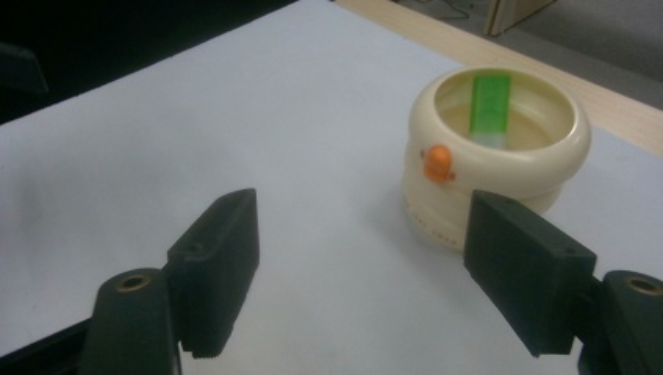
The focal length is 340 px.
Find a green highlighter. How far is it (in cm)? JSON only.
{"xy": [488, 114], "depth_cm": 23.2}
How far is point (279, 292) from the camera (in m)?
0.24
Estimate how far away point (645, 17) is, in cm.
164.1
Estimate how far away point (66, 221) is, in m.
0.30
